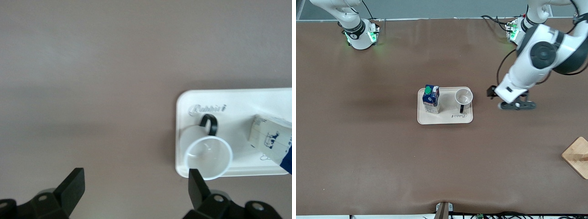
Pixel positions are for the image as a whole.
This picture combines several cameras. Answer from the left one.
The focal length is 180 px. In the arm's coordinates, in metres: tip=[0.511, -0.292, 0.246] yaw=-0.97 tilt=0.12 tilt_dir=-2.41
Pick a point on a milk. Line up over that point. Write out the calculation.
Milk: pixel (273, 139)
Going straight down, the gripper lands at: (141, 115)
Gap right in the picture ≈ 0.264 m
Gap up in the picture ≈ -0.037 m
Picture right, in the arm's axes = (cos(yaw), sin(yaw)) = (cos(-0.97), sin(-0.97)) = (0.565, -0.825)
Picture up, in the arm's axes = (-sin(yaw), cos(yaw)) = (0.825, 0.565)
Move = gap right · picture right + gap up · picture up = 0.264 · (0.565, -0.825) + (-0.037) · (0.825, 0.565) = (0.119, -0.239) m
Target = tip + move = (0.511, -0.292) + (0.119, -0.239) = (0.630, -0.531) m
Length of the move = √(0.119² + (-0.239)²) = 0.267 m
Lined up before the move (within 0.02 m)? 0.267 ≥ 0.02, so no
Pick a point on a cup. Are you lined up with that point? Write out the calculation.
Cup: pixel (207, 155)
Going straight down, the gripper lands at: (141, 115)
Gap right in the picture ≈ 0.160 m
Gap up in the picture ≈ -0.103 m
Picture right, in the arm's axes = (cos(yaw), sin(yaw)) = (cos(-0.97), sin(-0.97)) = (0.565, -0.825)
Picture up, in the arm's axes = (-sin(yaw), cos(yaw)) = (0.825, 0.565)
Move = gap right · picture right + gap up · picture up = 0.160 · (0.565, -0.825) + (-0.103) · (0.825, 0.565) = (0.005, -0.190) m
Target = tip + move = (0.511, -0.292) + (0.005, -0.190) = (0.516, -0.482) m
Length of the move = √(0.005² + (-0.190)²) = 0.190 m
Lined up (within 0.02 m)? 0.190 ≥ 0.02, so no
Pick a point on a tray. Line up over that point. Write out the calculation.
Tray: pixel (237, 116)
Going straight down, the gripper lands at: (141, 115)
Gap right in the picture ≈ 0.227 m
Gap up in the picture ≈ -0.008 m
Picture right, in the arm's axes = (cos(yaw), sin(yaw)) = (cos(-0.97), sin(-0.97)) = (0.565, -0.825)
Picture up, in the arm's axes = (-sin(yaw), cos(yaw)) = (0.825, 0.565)
Move = gap right · picture right + gap up · picture up = 0.227 · (0.565, -0.825) + (-0.008) · (0.825, 0.565) = (0.122, -0.192) m
Target = tip + move = (0.511, -0.292) + (0.122, -0.192) = (0.633, -0.484) m
Length of the move = √(0.122² + (-0.192)²) = 0.227 m
Lined up before the move (within 0.02 m)? 0.227 ≥ 0.02, so no
